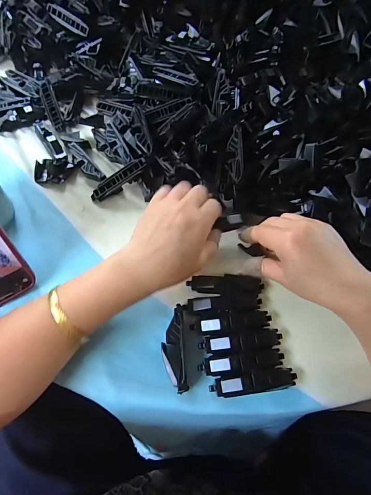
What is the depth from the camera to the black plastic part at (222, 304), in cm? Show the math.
Edge pixels: (183, 305), (261, 301)
Actual size parallel to the image plane ≈ 8.0 cm
Apparent size = sqrt((261 - 183)^2 + (305 - 301)^2) = 78 px
Focal length ≈ 320 px
Distance = focal length * actual size / apparent size = 320 * 8.0 / 78 = 32.8 cm
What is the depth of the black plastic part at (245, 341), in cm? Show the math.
Edge pixels: (199, 347), (282, 336)
Actual size parallel to the image plane ≈ 8.1 cm
Apparent size = sqrt((282 - 199)^2 + (347 - 336)^2) = 84 px
Distance = focal length * actual size / apparent size = 320 * 8.1 / 84 = 30.9 cm
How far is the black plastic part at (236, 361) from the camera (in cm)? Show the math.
Edge pixels: (199, 369), (284, 356)
Actual size parallel to the image plane ≈ 8.1 cm
Apparent size = sqrt((284 - 199)^2 + (369 - 356)^2) = 86 px
Distance = focal length * actual size / apparent size = 320 * 8.1 / 86 = 30.1 cm
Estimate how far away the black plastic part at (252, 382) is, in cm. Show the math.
Edge pixels: (209, 390), (296, 375)
Actual size parallel to the image plane ≈ 8.2 cm
Apparent size = sqrt((296 - 209)^2 + (390 - 375)^2) = 88 px
Distance = focal length * actual size / apparent size = 320 * 8.2 / 88 = 29.8 cm
